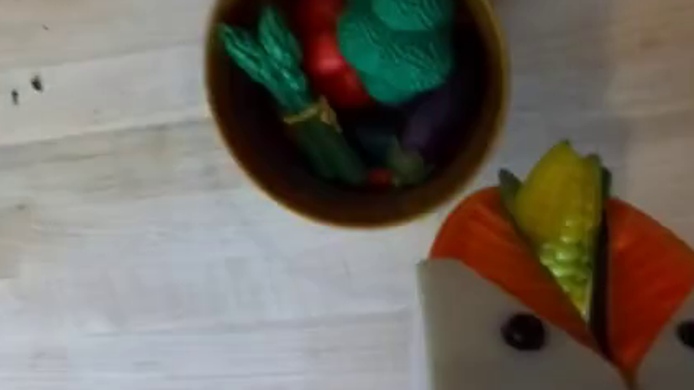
(1) how far away is the bucket at 233,131 from the spot at 348,135
(A) 3.6 cm
(B) 11.2 cm
(C) 2.0 cm
(D) 6.3 cm
Solution: D
(2) nearer the camera? the spot at 212,148 or the bucket at 233,131
(A) the bucket at 233,131
(B) the spot at 212,148
Solution: A
(3) distance camera the spot at 373,23
(A) 50.1 cm
(B) 26.5 cm
Solution: B
(4) Does the spot at 356,33 appear deeper in the image than the spot at 348,135?
(A) No
(B) Yes
Solution: A
(5) Please verify whether the lens is less than 60 cm from the spot at 433,63.
(A) No
(B) Yes
Solution: B
(6) Estimate the camera's range to the spot at 266,23.
(A) 42.4 cm
(B) 27.3 cm
Solution: B
